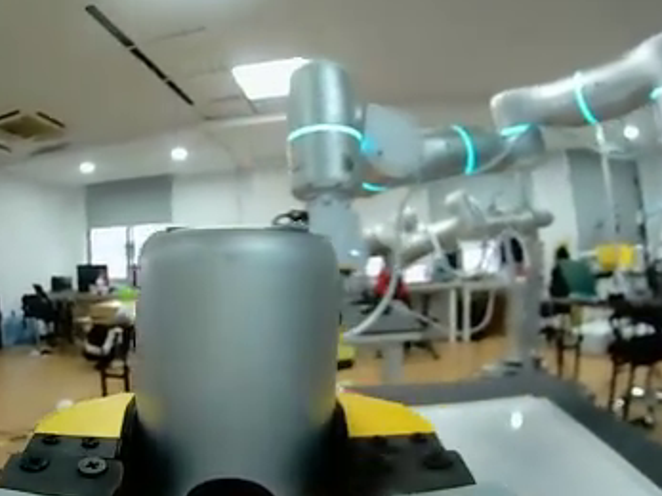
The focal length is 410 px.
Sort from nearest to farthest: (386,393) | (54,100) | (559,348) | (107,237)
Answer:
(386,393), (559,348), (54,100), (107,237)

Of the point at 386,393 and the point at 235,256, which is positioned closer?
the point at 235,256

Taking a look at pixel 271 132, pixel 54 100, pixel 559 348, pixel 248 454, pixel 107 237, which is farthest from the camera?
pixel 107 237

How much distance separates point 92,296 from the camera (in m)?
4.366

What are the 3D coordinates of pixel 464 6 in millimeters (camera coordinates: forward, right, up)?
(2315, 1005, 1594)

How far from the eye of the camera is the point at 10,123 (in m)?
2.997

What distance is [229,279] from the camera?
0.077 m

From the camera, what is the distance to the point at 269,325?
78mm

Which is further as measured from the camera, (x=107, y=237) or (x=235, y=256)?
(x=107, y=237)

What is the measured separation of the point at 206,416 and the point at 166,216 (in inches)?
213.82

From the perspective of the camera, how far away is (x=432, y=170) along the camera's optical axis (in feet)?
2.176

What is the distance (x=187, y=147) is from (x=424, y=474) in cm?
480.6

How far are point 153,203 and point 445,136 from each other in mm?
5106

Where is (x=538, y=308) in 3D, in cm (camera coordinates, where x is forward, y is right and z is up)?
(208.8, 120.8, -34.8)

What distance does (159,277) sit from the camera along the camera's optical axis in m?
0.079

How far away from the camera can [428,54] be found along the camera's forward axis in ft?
9.759

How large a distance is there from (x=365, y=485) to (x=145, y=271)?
0.211 feet

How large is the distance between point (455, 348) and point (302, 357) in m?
4.488

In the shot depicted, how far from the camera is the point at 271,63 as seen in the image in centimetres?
294.5

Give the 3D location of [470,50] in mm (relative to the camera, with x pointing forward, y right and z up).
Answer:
(2897, 1215, 1555)

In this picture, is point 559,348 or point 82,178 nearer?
point 559,348

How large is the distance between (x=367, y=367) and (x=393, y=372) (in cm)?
222.1

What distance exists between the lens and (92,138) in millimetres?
3896
